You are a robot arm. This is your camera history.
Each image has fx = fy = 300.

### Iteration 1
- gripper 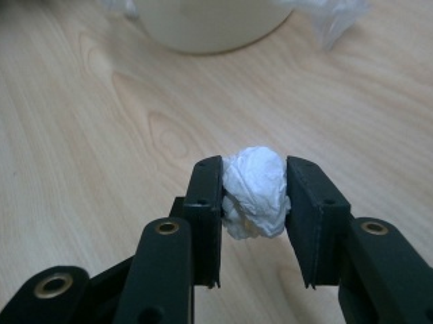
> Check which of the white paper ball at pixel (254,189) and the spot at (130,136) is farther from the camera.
The spot at (130,136)
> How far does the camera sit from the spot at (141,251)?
62 mm
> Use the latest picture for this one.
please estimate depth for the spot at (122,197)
174 mm

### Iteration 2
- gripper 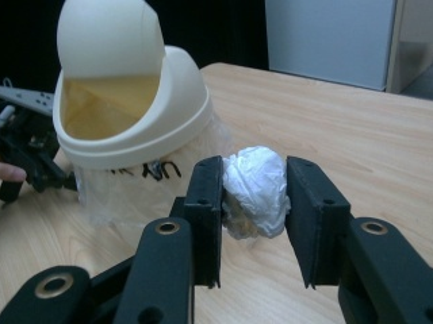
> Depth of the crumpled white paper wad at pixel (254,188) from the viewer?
92 mm
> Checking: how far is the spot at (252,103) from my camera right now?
522 mm
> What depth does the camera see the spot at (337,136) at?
391 mm
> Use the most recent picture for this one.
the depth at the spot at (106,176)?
230 mm
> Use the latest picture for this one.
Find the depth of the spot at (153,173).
225 mm

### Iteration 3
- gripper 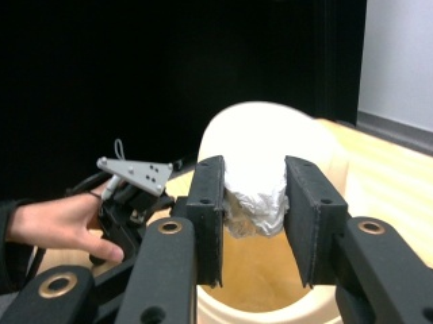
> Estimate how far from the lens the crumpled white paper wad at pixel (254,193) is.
92 mm
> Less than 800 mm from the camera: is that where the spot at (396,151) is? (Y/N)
Y
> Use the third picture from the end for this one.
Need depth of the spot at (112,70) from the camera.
230 mm
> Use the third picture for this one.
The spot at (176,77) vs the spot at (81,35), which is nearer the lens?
The spot at (81,35)

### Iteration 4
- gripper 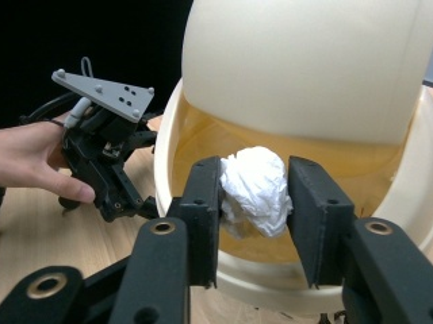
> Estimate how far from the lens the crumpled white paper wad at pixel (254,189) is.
91 mm
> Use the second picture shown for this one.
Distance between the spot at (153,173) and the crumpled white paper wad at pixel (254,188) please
146 mm
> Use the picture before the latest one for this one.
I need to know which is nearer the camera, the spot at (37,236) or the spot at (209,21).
The spot at (37,236)
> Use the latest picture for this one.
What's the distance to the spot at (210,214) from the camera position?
73 mm
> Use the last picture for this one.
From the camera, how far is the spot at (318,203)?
72 mm
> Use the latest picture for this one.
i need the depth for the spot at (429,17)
80 mm
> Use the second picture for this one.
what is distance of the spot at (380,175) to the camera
318 mm
